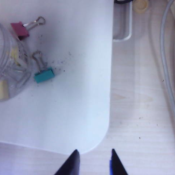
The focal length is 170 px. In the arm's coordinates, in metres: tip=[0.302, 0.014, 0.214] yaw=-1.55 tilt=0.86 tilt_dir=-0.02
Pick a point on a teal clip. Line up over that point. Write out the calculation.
Teal clip: at (43, 74)
Spot straight below the gripper: (102, 143)
Offset right in the picture ≈ -0.084 m
Offset up in the picture ≈ 0.092 m
Picture right, in the arm's axes = (cos(yaw), sin(yaw)) = (cos(-1.55), sin(-1.55)) = (0.021, -1.000)
Picture up, in the arm's axes = (-sin(yaw), cos(yaw)) = (1.000, 0.021)
Move = offset right * picture right + offset up * picture up = -0.084 * (0.021, -1.000) + 0.092 * (1.000, 0.021) = (0.090, 0.086) m
New position = tip + move = (0.302, 0.014) + (0.090, 0.086) = (0.392, 0.100) m
Length of the move = sqrt(0.090^2 + 0.086^2) = 0.124 m
Already lined up (within 0.02 m)? 0.124 >= 0.02, so no
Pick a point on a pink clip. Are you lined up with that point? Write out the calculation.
Pink clip: at (20, 29)
Spot straight below the gripper: (102, 143)
Offset right in the picture ≈ -0.128 m
Offset up in the picture ≈ 0.162 m
Picture right, in the arm's axes = (cos(yaw), sin(yaw)) = (cos(-1.55), sin(-1.55)) = (0.021, -1.000)
Picture up, in the arm's axes = (-sin(yaw), cos(yaw)) = (1.000, 0.021)
Move = offset right * picture right + offset up * picture up = -0.128 * (0.021, -1.000) + 0.162 * (1.000, 0.021) = (0.159, 0.131) m
New position = tip + move = (0.302, 0.014) + (0.159, 0.131) = (0.461, 0.145) m
Length of the move = sqrt(0.159^2 + 0.131^2) = 0.206 m
Lined up (within 0.02 m)? 0.206 >= 0.02, so no
